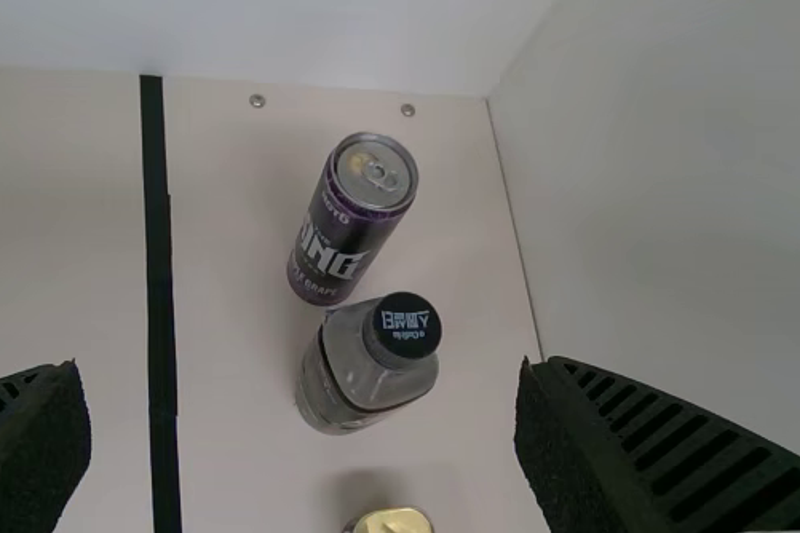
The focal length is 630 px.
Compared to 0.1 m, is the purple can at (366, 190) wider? no
